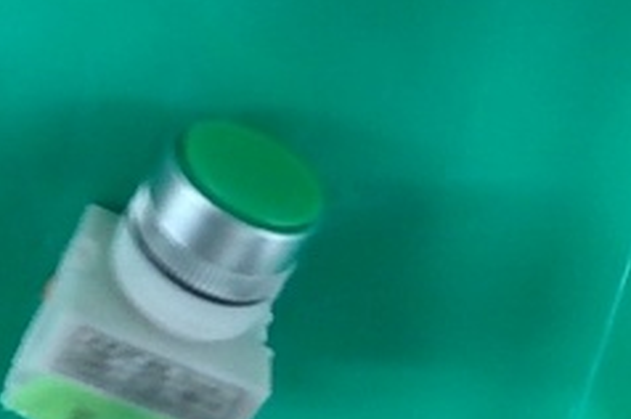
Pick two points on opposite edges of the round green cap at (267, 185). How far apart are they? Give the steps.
Actual size ≈ 2.4 cm
Edges: (183, 135), (319, 217)
Apparent size = √((319 − 183)² + (217 − 135)²) = 159 px
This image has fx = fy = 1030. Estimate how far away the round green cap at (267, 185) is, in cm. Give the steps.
Distance = focal length × actual size ÷ apparent size = 1030 × 2.4 ÷ 159 = 15.5 cm
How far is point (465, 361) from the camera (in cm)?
19.7
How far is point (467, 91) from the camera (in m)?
0.167
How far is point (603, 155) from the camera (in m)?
0.172
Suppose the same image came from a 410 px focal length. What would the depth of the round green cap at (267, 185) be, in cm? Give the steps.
Distance = focal length × actual size ÷ apparent size = 410 × 2.4 ÷ 159 = 6.2 cm
